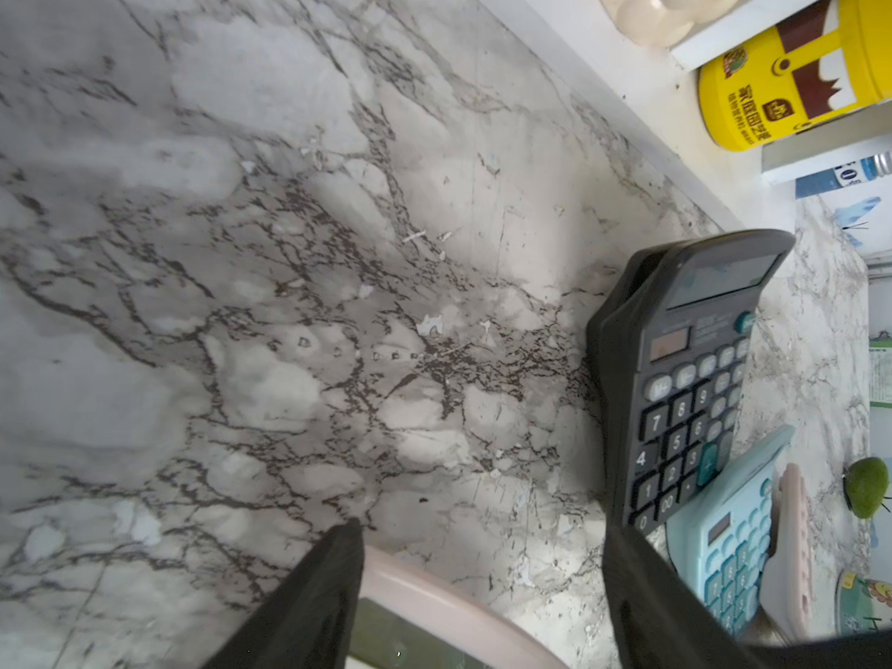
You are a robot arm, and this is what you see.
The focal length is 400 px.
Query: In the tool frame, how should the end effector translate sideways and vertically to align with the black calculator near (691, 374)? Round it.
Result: 0.10 meters to the right; 0.02 meters down
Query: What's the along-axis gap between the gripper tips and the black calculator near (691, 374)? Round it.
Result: 0.10 meters
